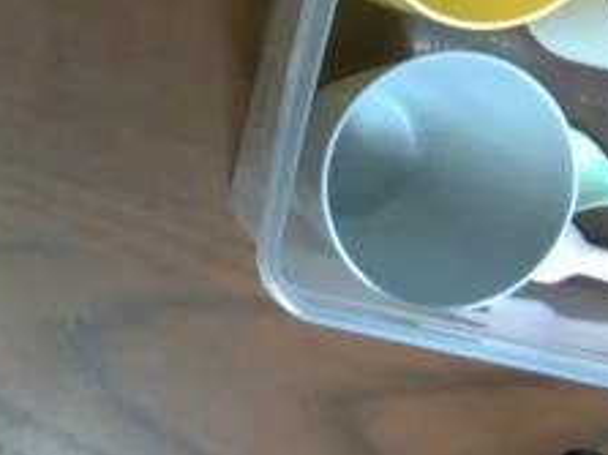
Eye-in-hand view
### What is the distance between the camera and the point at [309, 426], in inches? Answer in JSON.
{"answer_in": 14.5}

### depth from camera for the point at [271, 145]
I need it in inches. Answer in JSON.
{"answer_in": 10.3}

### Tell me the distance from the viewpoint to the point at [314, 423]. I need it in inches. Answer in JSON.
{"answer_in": 14.6}

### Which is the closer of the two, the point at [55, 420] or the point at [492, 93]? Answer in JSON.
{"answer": "point at [492, 93]"}

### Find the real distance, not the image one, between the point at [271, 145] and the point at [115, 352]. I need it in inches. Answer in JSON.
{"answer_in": 4.9}

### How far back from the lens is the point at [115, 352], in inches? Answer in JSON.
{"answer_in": 13.4}

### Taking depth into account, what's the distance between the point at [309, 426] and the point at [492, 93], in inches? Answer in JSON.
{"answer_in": 6.2}

